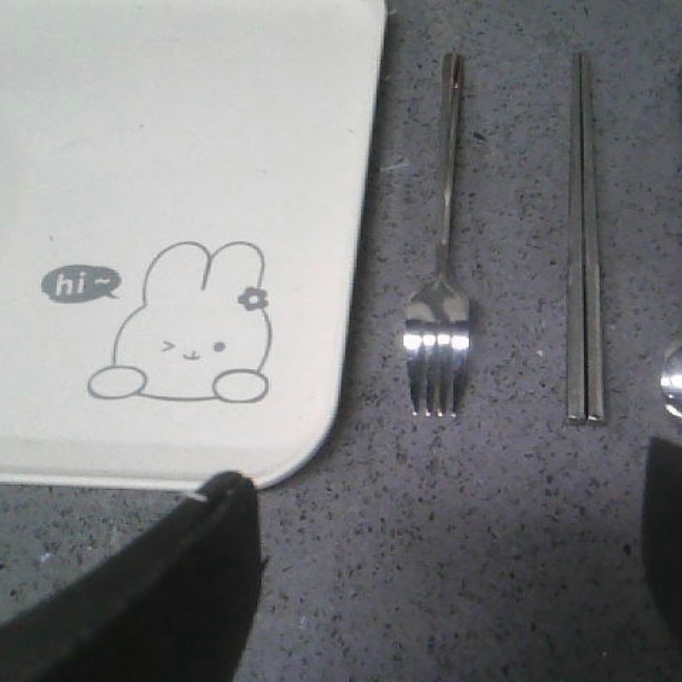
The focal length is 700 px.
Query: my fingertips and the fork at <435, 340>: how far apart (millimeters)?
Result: 156
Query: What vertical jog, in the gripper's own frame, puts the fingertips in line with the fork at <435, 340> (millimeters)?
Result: down: 30
